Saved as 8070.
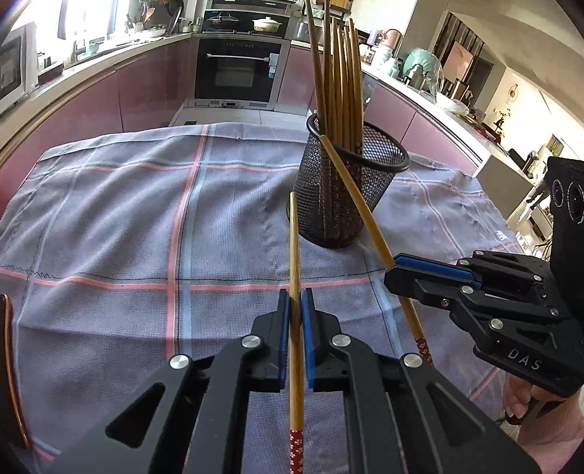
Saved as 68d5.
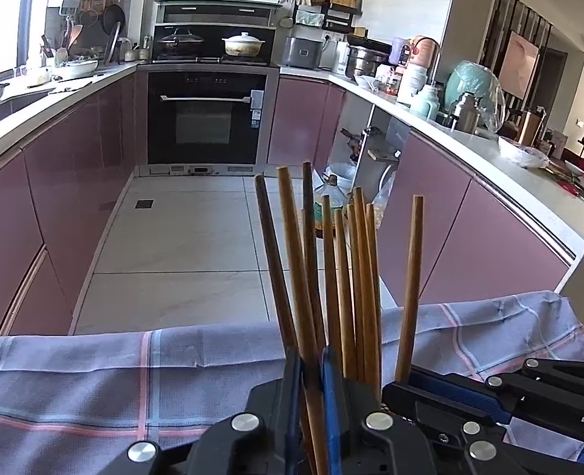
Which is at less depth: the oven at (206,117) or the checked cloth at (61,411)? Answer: the checked cloth
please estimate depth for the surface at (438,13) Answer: 1.359 meters
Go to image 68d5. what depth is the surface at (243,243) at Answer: 1.711 meters
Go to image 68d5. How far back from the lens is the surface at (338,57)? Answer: 2.121 meters
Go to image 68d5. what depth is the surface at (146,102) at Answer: 1.916 meters
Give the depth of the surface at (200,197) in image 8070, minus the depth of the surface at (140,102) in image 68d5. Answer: -1.686 meters
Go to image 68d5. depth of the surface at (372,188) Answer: 1.716 meters
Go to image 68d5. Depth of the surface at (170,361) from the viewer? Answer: 0.274 meters
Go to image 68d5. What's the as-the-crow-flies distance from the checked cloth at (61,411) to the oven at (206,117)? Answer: 2.133 meters
